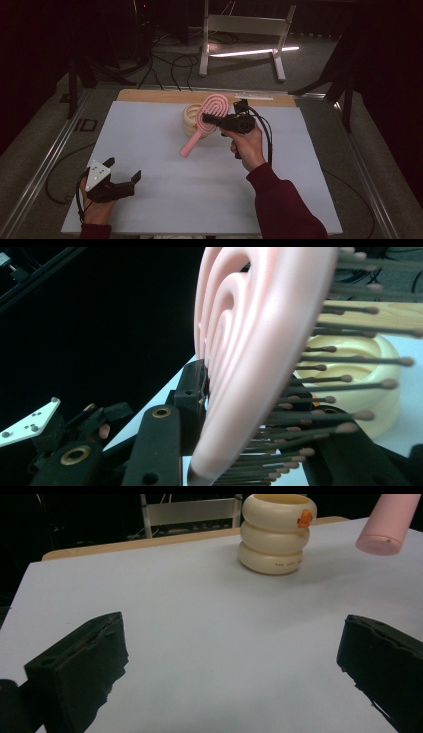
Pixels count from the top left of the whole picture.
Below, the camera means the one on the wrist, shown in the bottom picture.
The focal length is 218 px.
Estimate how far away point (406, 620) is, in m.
0.257
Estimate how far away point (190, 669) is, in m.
0.196
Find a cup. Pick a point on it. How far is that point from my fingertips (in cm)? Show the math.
Where the fingertips would meet: pixel (230, 628), depth ~ 11.4 cm
Cup: pixel (275, 536), depth ~ 29.2 cm
Ahead = object depth - fingertip depth = 29.2 - 11.4 = 17.8 cm
Right of the fingertips ~ 7.7 cm
Down from the fingertips ~ -11.2 cm
Straight-line distance = sqrt(ahead**2 + right**2 + down**2) = sqrt(17.8**2 + 7.7**2 + (-11.2)**2) = 22.4 cm
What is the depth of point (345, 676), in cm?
19.3
